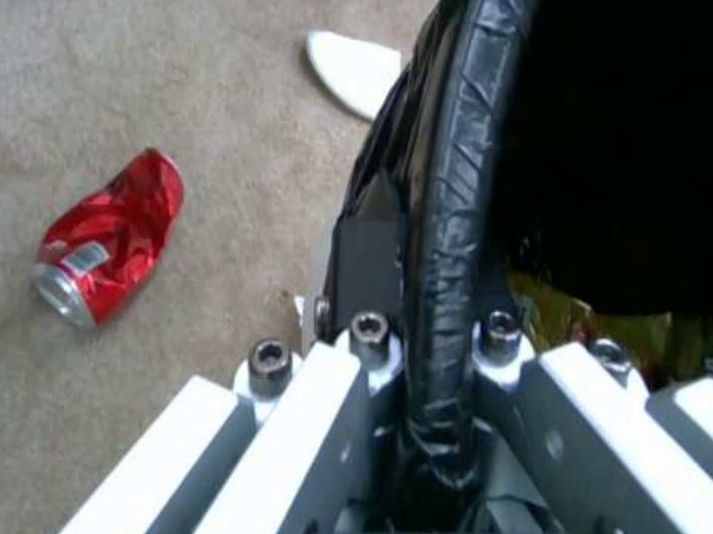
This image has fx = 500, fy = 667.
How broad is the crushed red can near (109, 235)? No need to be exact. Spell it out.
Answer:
eight centimetres
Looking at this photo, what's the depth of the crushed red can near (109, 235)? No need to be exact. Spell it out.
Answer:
thirty-nine centimetres
